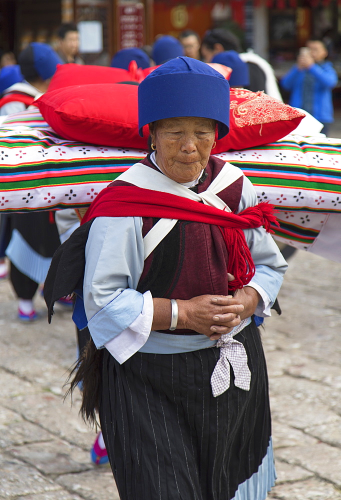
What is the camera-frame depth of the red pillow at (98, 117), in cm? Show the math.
Edge pixels: (34, 104), (137, 114)
Actual size parallel to the image plane ≈ 35.2 cm
Size in the image = sqrt((137 - 34)^2 + (114 - 104)^2) = 103 px
Focal length ≈ 1250 px
Distance = focal length * actual size / size in the image = 1250 * 35.2 / 103 = 427.2 cm
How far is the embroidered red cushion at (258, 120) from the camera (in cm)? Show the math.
Edge pixels: (211, 153), (304, 114)
Actual size parallel to the image plane ≈ 35.6 cm
Size in the image = sqrt((304 - 211)^2 + (153 - 114)^2) = 101 px
Distance = focal length * actual size / size in the image = 1250 * 35.6 / 101 = 440.6 cm
